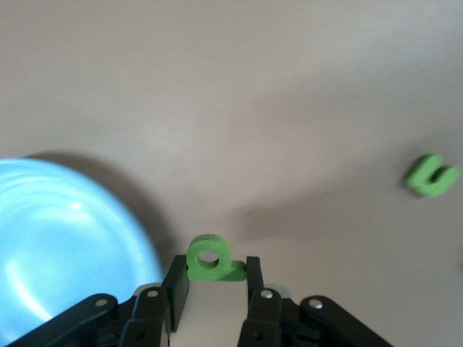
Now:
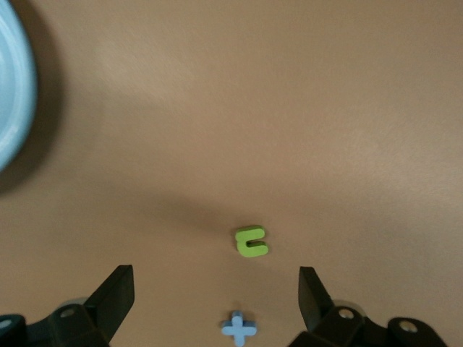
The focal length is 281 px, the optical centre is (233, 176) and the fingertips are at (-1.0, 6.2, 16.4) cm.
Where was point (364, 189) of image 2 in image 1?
out of view
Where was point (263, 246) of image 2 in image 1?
[451, 169]
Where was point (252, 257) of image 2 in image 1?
[450, 189]
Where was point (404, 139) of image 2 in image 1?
out of view
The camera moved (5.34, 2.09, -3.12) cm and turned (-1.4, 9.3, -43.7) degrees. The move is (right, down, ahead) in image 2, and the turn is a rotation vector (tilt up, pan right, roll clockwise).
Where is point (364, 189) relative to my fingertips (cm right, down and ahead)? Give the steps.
Same point in image 1: out of view, so can't triangulate
Depth ≈ 22.7 cm
Right of the camera = (x - centre x) · depth / focal length = (364 - 233) · 22.7 / 281 = 10.6 cm
Down from the camera = (y - centre y) · depth / focal length = (189 - 176) · 22.7 / 281 = 1.1 cm
Offset = (right, down, depth) - fingertips = (10.6, 1.1, 22.7) - (-1.0, 6.2, 16.4) = (11.6, -5.1, 6.3) cm
Would the fingertips close on that exact spot? no
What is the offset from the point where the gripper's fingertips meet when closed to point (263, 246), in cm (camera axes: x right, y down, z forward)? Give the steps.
Same point in image 1: (451, 169)
Lens distortion: small
Corrected for the turn = (451, 169) rotated by (1.4, -9.3, 43.7) degrees = (342, 286)
Parallax in x = 342 - 263 = 79 px
Pixels from centre = 342 - 233 = 109 px
Depth = (focal length · move right - pixels from centre · move ahead) / parallax = (281 · 5.34 - 109 · (-3.12)) / 79 = (1500.54 - (-340.08)) / 79 = 1840.62 / 79 = 23.3 cm
Right of the camera = (x - centre x) · depth / focal length = (263 - 233) · 23.3 / 281 = 2.5 cm
Down from the camera = (y - centre y) · depth / focal length = (246 - 176) · 23.3 / 281 = 5.8 cm
Offset = (right, down, depth) - fingertips = (2.5, 5.8, 23.3) - (-1.0, 6.2, 16.4) = (3.5, -0.4, 6.9) cm
Would the fingertips close on that exact spot? no
